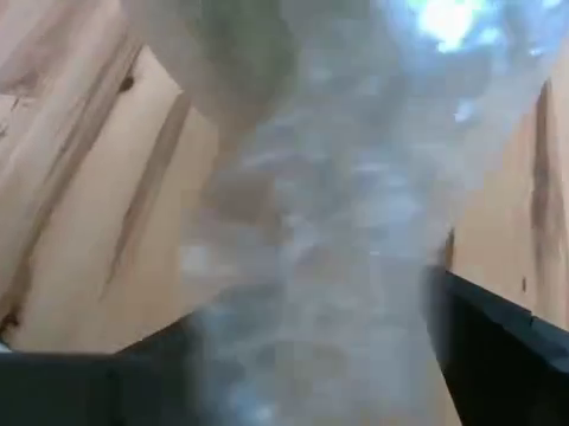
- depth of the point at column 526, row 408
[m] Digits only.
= 0.058
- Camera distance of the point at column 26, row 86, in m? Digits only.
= 0.188
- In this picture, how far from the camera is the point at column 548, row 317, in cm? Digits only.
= 11.7
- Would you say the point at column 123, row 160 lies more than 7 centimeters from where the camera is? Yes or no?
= yes
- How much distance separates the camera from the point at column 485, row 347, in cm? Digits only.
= 6.9
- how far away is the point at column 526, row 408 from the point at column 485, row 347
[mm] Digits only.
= 13
